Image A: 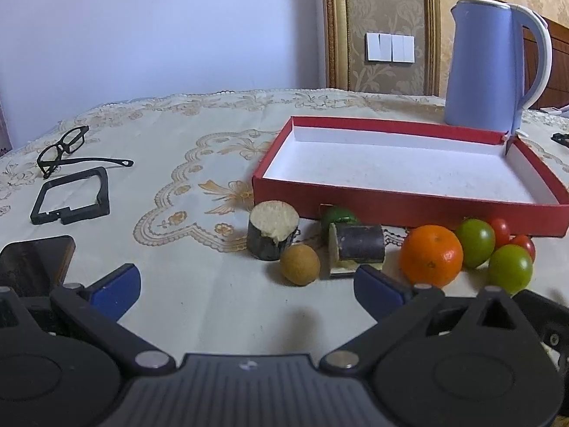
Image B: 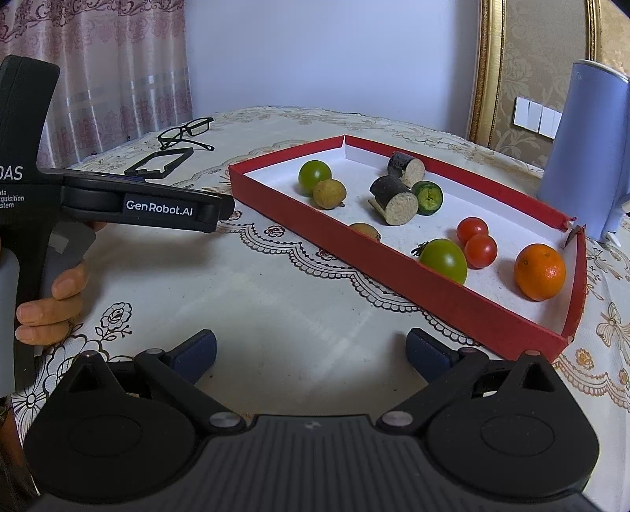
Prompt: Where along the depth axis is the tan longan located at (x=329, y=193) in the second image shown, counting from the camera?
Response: 10.1 in.

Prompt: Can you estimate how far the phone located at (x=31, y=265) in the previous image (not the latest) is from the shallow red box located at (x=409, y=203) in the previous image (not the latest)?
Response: Close to 12.2 in.

